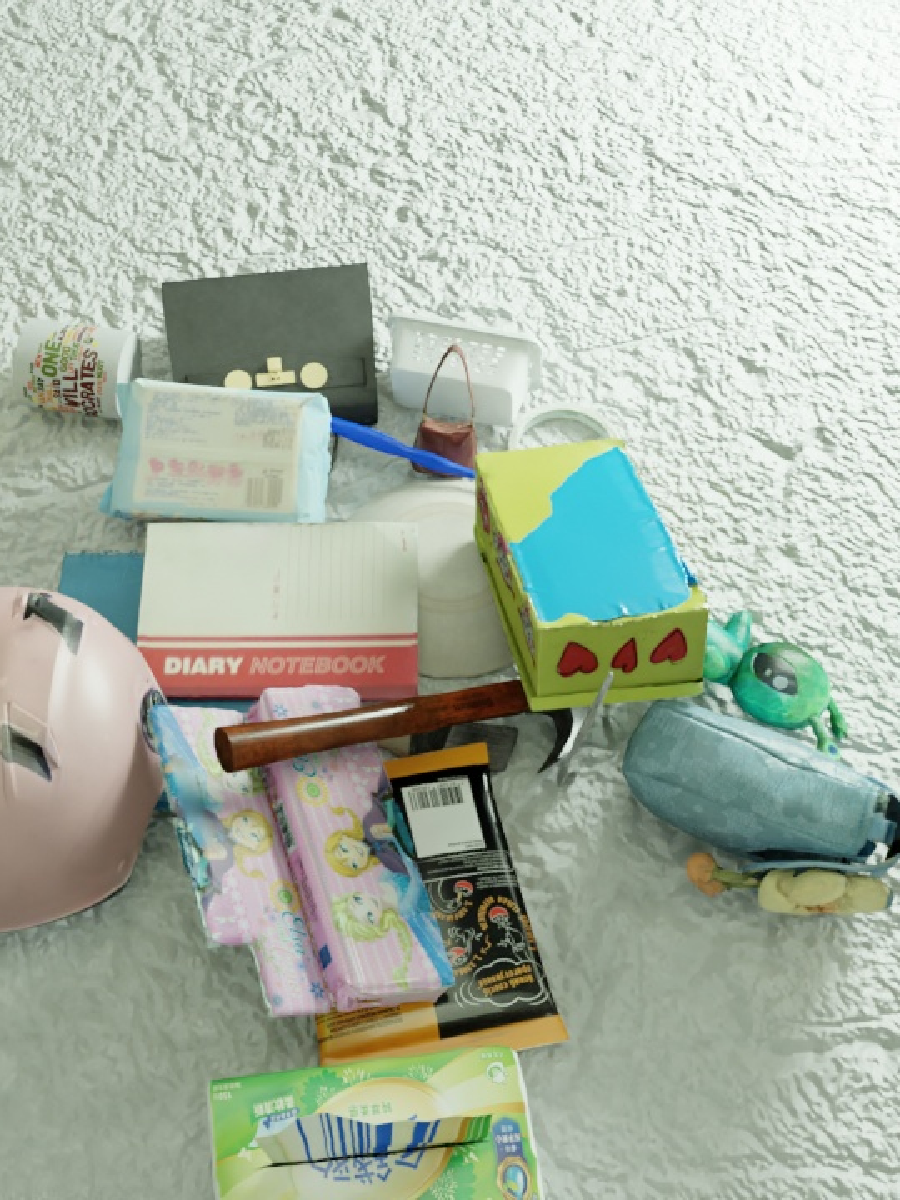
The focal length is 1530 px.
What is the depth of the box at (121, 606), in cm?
115.0
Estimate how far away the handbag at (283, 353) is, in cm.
128.7
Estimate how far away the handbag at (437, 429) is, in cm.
121.8
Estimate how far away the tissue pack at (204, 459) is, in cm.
121.8
